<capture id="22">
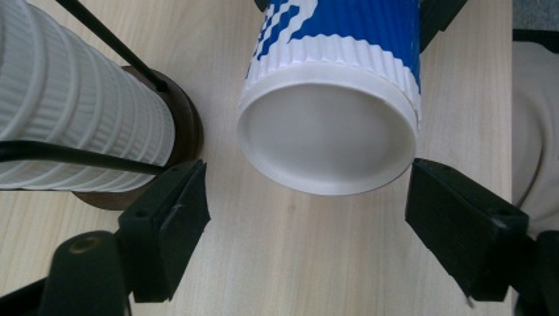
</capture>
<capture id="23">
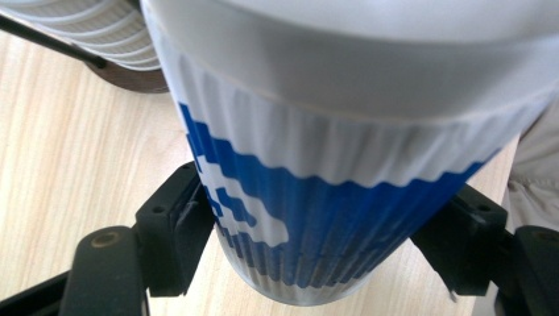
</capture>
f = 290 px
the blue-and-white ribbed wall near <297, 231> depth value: 2.5 inches
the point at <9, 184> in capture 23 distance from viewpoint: 8.0 inches
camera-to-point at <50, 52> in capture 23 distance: 7.9 inches
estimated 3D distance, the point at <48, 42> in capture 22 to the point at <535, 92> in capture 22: 15.1 inches
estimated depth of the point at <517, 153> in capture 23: 12.1 inches
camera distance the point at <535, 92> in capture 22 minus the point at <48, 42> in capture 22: 7.1 inches
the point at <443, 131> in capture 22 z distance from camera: 8.1 inches
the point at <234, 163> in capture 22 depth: 8.2 inches
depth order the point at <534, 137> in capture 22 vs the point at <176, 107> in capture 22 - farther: The point at <534, 137> in capture 22
